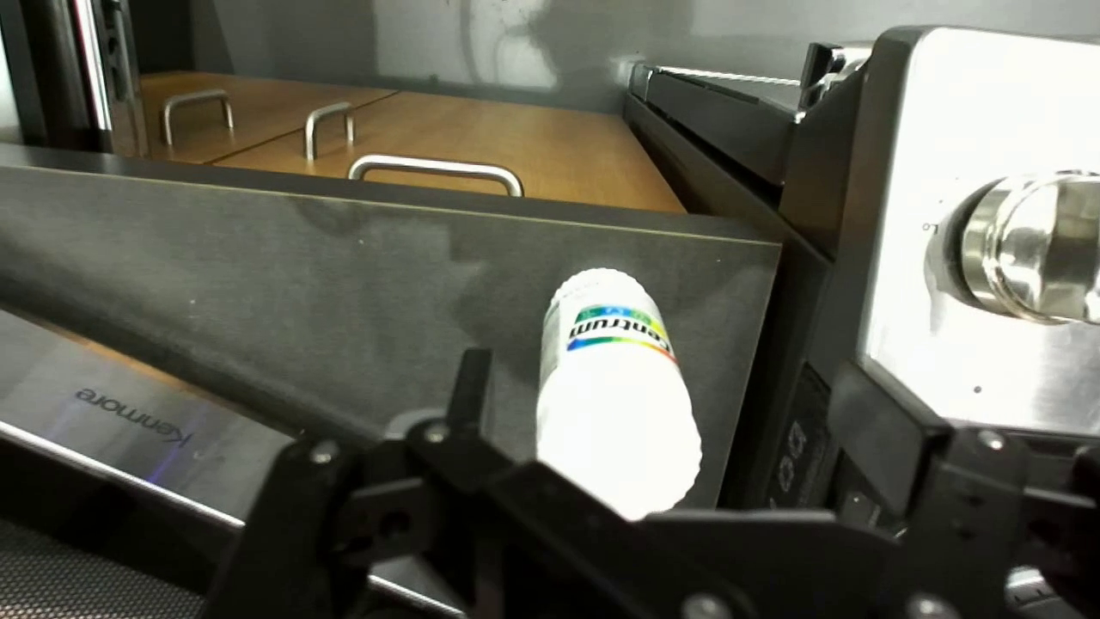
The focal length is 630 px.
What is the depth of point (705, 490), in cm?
33.4
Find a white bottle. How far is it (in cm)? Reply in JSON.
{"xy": [616, 422], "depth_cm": 20.1}
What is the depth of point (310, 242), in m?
0.291
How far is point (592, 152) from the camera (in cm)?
66.2
